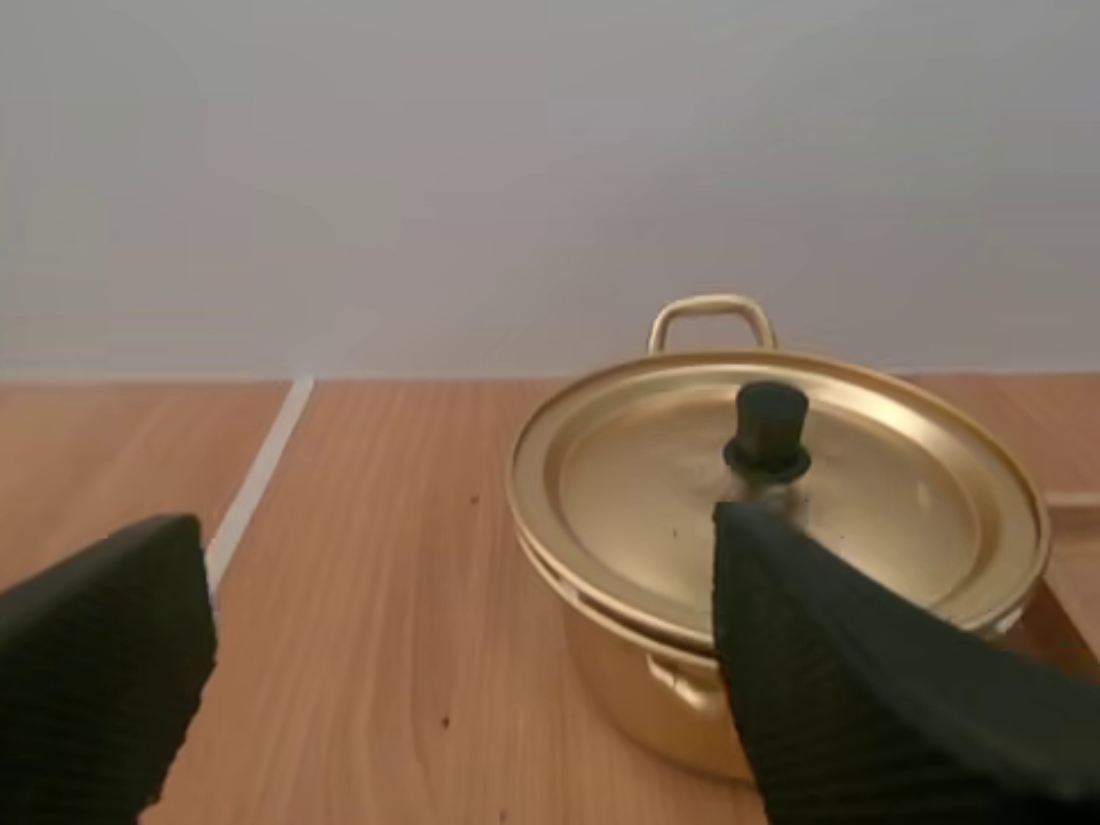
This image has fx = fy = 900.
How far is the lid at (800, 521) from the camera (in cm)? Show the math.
Real size ≈ 17.0 cm
Edge pixels: (555, 395), (1003, 627)
Apparent size = √((1003 - 555)² + (627 - 395)²) = 505 px
Distance from the camera = focal length × real size / apparent size = 900 × 17.0 / 505 = 30.3 cm
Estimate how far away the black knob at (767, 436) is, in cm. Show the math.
Real size ≈ 3.2 cm
Edge pixels: (767, 381), (767, 482)
Apparent size = 482 - 381 = 101 px
Distance from the camera = focal length × real size / apparent size = 900 × 3.2 / 101 = 28.5 cm
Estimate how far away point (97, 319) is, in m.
0.503
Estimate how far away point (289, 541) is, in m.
0.384
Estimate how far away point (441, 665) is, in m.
0.319
